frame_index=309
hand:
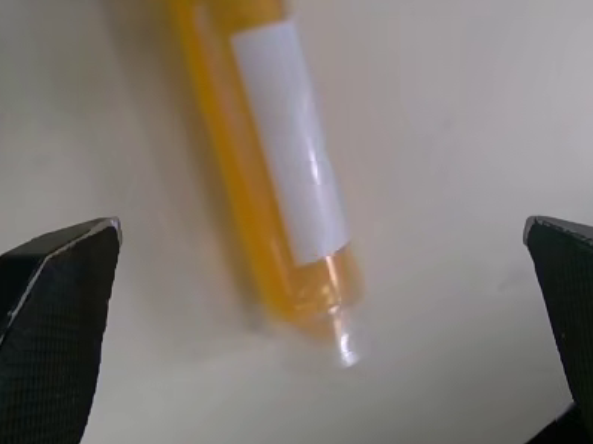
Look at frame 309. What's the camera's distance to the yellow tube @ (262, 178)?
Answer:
14.4 cm.
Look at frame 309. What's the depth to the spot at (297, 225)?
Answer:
14.9 cm.
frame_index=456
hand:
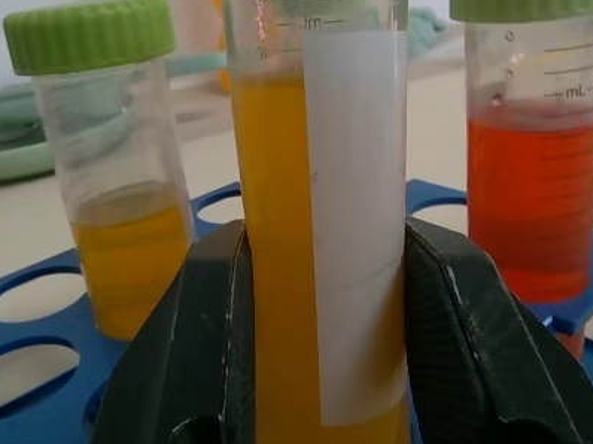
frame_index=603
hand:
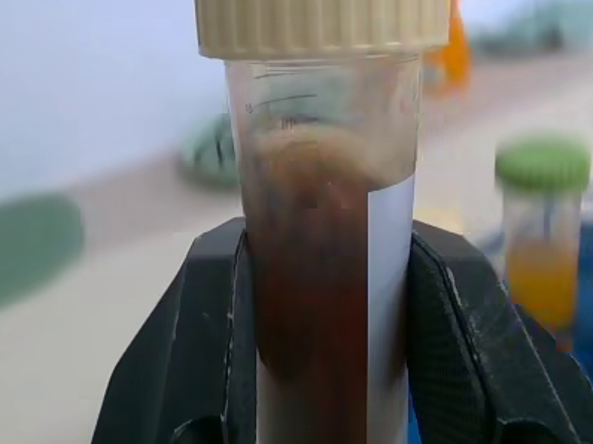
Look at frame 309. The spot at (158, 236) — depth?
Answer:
16.1 cm.
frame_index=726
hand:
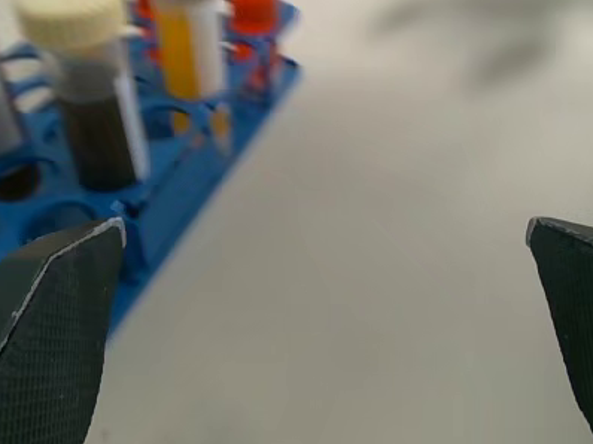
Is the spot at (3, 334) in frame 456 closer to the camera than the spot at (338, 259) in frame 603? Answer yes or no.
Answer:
No.
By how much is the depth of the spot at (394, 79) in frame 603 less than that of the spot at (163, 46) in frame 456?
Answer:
5.2 cm.
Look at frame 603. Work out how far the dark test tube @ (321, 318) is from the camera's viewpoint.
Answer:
8.1 cm.
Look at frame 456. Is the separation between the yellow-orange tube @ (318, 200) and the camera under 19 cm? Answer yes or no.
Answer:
Yes.
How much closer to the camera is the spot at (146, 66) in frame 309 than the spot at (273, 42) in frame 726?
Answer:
17.1 cm.
